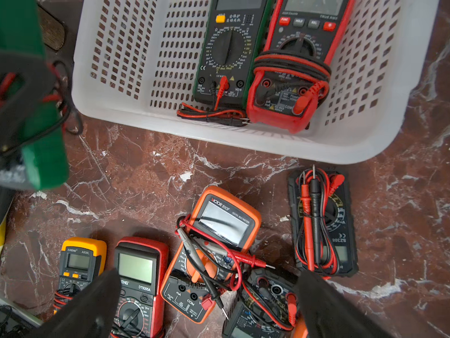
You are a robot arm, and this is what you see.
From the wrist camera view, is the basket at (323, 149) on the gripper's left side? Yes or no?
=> no
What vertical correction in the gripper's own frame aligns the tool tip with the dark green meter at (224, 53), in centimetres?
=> 10.5 centimetres up
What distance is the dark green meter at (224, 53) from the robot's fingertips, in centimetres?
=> ~25.5 centimetres
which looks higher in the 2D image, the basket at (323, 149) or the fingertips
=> the basket at (323, 149)
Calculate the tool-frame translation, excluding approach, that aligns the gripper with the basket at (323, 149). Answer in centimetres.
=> 9.6 centimetres right / 3.1 centimetres up
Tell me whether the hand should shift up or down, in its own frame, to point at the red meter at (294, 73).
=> up
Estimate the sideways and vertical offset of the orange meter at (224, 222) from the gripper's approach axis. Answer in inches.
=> 0.8 inches right / 2.9 inches down
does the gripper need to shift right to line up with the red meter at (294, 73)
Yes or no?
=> yes
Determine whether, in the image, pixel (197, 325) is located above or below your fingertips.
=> below
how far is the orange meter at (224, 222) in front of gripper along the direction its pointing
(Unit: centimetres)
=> ~12.2 centimetres
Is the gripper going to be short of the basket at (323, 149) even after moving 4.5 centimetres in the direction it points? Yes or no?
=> yes
